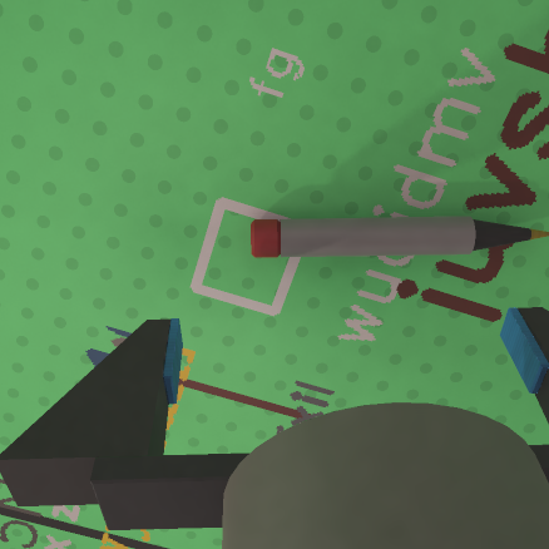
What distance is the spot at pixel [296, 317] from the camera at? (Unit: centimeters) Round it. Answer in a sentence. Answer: From where the picture was taken, the spot at pixel [296, 317] is about 18 cm away.
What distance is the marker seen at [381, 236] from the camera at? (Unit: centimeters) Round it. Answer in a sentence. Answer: From where the picture was taken, the marker seen at [381, 236] is about 16 cm away.
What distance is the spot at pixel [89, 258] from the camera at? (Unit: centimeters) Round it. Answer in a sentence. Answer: From where the picture was taken, the spot at pixel [89, 258] is about 17 cm away.
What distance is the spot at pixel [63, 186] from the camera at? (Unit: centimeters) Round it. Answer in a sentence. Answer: From where the picture was taken, the spot at pixel [63, 186] is about 17 cm away.
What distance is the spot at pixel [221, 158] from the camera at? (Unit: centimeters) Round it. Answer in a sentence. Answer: From where the picture was taken, the spot at pixel [221, 158] is about 16 cm away.
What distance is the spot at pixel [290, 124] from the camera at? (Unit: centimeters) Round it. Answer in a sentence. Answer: From where the picture was taken, the spot at pixel [290, 124] is about 16 cm away.
